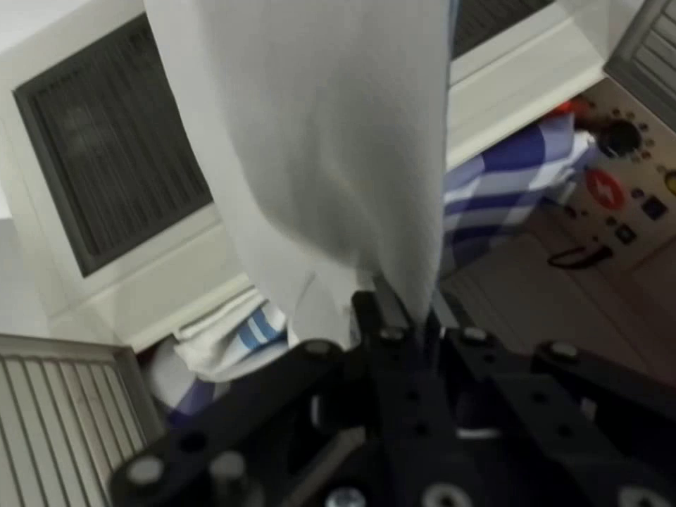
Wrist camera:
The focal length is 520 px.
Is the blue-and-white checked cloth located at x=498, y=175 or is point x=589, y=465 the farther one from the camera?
the blue-and-white checked cloth located at x=498, y=175
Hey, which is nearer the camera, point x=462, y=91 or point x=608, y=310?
point x=462, y=91
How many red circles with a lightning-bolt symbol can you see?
I can see one red circle with a lightning-bolt symbol.
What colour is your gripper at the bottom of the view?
My gripper is mostly black.
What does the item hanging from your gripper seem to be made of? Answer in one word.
Fabric
